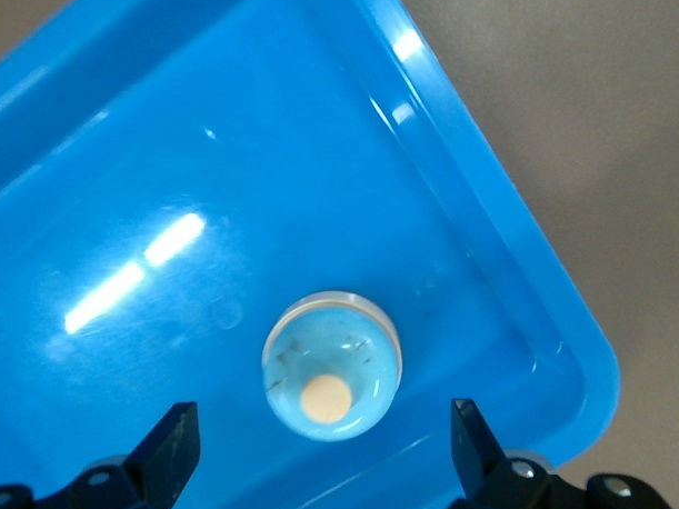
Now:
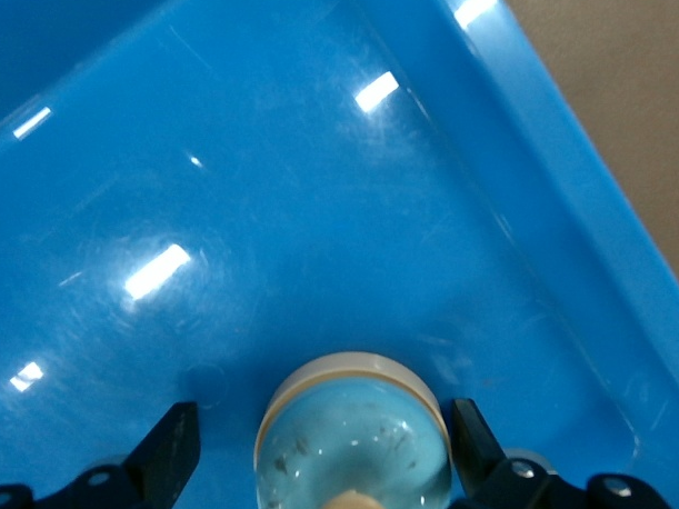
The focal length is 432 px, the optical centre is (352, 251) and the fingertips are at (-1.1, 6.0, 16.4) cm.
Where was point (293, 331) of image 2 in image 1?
[292, 275]
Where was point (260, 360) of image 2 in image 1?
[267, 295]
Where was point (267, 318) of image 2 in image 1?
[271, 266]
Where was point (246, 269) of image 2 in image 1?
[255, 230]
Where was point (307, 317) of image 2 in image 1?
[301, 265]
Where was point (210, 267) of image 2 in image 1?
[230, 228]
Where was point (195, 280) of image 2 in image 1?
[219, 237]
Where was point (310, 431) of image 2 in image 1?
[301, 338]
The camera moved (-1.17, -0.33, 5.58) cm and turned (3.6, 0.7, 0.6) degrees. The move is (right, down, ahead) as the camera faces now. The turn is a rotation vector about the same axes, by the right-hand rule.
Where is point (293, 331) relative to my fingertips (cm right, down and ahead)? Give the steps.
Match in image 1: (292, 275)
Lens distortion: small
Without the rotation = (292, 275) rotated by (-3.6, -0.7, -0.6) degrees = (287, 303)
Shift in y = 303 − 331 = -28 px
Pixels from centre = 303 − 251 = 52 px
Depth = (focal length × move down − pixels from centre × move ahead) ÷ shift = (432 × (-0.33) − 52 × 5.58) ÷ (-28) = (-142.56 − 290.16) ÷ (-28) = -432.72 ÷ (-28) = 15.5 cm
Right of the camera = (x − centre x) × depth ÷ focal length = (293 − 352) × 15.5 ÷ 432 = -2.1 cm
Down from the camera = (y − centre y) × depth ÷ focal length = (331 − 251) × 15.5 ÷ 432 = 2.9 cm
Offset = (right, down, depth) − fingertips = (-2.1, 2.9, 15.5) − (-1.1, 6.0, 16.4) = (-1.0, -3.1, -0.9) cm
If I closed now, would that point be between the fingertips? no
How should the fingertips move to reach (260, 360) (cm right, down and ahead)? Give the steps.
Match in image 1: (267, 295)
Lens distortion: small
Without the rotation = (267, 295) rotated by (-3.6, -0.7, -0.6) degrees = (261, 324)
Shift in y = 324 − 360 = -36 px
Pixels from centre = 324 − 251 = 73 px
Depth = (focal length × move down − pixels from centre × move ahead) ÷ shift = (432 × (-0.33) − 73 × 5.58) ÷ (-36) = (-142.56 − 407.34) ÷ (-36) = -549.9 ÷ (-36) = 15.3 cm
Right of the camera = (x − centre x) × depth ÷ focal length = (260 − 352) × 15.3 ÷ 432 = -3.3 cm
Down from the camera = (y − centre y) × depth ÷ focal length = (360 − 251) × 15.3 ÷ 432 = 3.9 cm
Offset = (right, down, depth) − fingertips = (-3.3, 3.9, 15.3) − (-1.1, 6.0, 16.4) = (-2.2, -2.1, -1.1) cm
If I closed now, would that point be between the fingertips? no
